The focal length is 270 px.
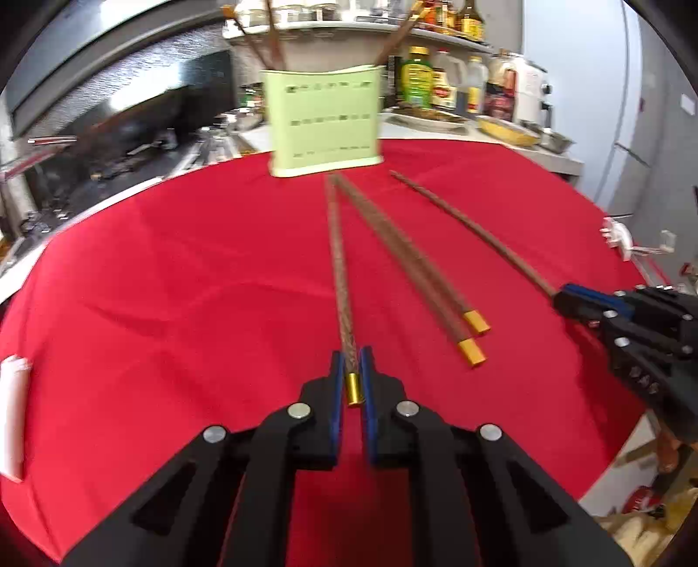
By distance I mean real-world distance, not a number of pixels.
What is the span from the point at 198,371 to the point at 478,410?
0.494 feet

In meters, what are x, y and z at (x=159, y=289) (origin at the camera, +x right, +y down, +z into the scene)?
(-0.148, -0.004, 0.173)

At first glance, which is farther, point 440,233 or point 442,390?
point 440,233

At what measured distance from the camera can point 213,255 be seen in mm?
198

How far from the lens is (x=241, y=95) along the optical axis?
1.854 ft

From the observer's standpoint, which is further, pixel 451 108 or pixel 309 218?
pixel 451 108

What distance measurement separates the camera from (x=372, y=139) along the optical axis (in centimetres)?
30.0

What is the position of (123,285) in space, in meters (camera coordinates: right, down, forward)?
(-0.199, -0.008, 0.177)

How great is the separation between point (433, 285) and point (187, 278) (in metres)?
0.180

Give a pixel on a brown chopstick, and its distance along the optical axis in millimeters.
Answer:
(337, 261), 187 millimeters

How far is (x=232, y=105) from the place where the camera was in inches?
23.52

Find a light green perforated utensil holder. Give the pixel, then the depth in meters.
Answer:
[325,126], 0.267 meters

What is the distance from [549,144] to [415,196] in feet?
2.300

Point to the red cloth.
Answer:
(174, 284)

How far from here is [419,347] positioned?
0.141 m

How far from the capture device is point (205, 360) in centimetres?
13.5

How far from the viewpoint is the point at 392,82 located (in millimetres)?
628

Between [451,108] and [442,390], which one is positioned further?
[451,108]

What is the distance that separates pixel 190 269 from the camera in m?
0.187

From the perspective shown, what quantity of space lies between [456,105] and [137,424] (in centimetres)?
99.6
